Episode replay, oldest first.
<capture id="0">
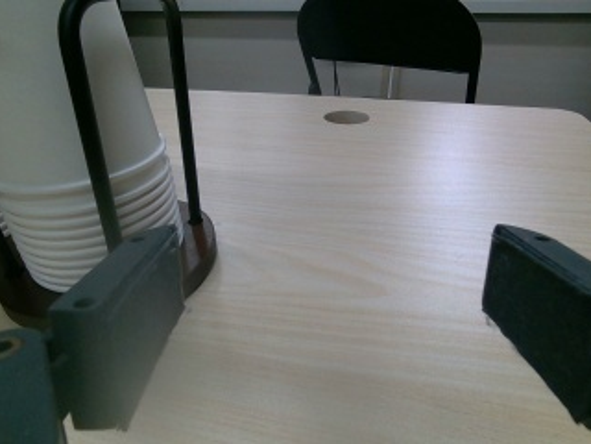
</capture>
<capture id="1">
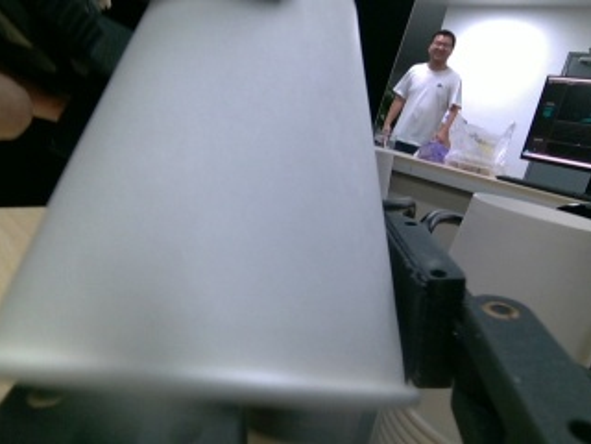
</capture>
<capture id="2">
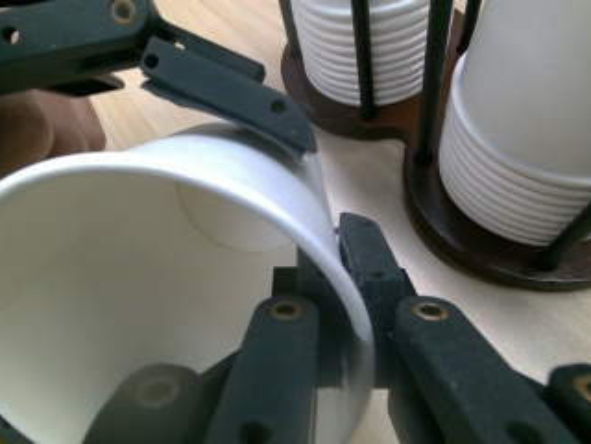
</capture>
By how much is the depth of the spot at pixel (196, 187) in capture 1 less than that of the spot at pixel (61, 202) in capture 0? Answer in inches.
3.5 in
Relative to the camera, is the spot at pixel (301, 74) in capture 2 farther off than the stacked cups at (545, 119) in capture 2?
yes
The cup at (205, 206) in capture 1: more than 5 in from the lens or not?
no
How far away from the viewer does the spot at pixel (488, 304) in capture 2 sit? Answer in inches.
6.2 in
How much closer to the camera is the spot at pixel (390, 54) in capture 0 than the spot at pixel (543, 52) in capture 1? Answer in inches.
68.4 in
